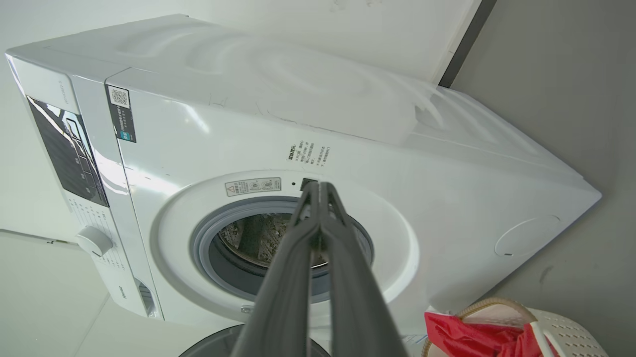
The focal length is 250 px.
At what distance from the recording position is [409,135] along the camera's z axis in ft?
1.108

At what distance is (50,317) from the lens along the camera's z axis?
0.863 metres

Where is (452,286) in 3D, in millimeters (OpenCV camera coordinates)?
(284, 233, 504)

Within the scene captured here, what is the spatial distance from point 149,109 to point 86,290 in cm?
118.7

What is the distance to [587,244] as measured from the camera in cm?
38.9

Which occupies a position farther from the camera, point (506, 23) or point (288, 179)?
point (506, 23)

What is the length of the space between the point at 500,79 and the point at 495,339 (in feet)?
2.035

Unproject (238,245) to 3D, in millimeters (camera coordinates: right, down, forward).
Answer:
(-198, 178, 622)

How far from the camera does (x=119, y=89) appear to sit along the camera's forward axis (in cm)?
25.2

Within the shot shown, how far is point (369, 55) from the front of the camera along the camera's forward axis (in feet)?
2.607

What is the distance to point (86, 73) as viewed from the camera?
24.8 cm

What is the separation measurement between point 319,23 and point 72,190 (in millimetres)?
724

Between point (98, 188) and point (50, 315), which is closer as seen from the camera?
point (98, 188)

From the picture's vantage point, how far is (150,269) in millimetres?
457

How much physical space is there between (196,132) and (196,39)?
27.6 centimetres

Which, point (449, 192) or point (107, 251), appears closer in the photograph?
point (449, 192)

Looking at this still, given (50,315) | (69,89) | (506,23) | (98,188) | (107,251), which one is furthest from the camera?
(50,315)

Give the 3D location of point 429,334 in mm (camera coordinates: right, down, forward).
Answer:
(232, 329, 495)

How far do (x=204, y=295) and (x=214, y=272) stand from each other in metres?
0.107

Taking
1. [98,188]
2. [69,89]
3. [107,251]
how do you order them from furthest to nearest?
1. [107,251]
2. [98,188]
3. [69,89]

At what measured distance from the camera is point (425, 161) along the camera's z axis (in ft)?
1.024

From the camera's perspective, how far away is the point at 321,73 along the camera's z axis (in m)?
0.500

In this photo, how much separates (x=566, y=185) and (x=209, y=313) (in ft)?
2.376
